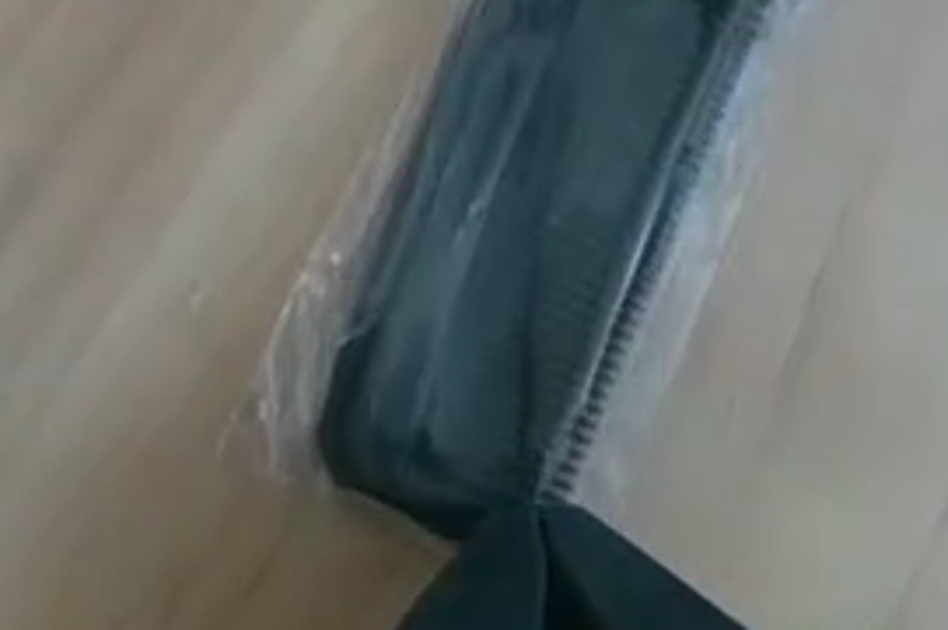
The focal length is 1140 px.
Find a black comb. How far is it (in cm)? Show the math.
Location: (606, 29)
Endpoints: (452, 38), (709, 148)
Span in pixels = sqrt((709 - 452)^2 + (148 - 38)^2) = 280 px
True span: about 2.9 cm
Depth = focal length * true span / span in pixels = 1140 * 2.9 / 280 = 11.8 cm
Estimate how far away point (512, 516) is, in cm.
10.2
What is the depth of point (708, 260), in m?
0.121
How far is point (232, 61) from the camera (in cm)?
10.8
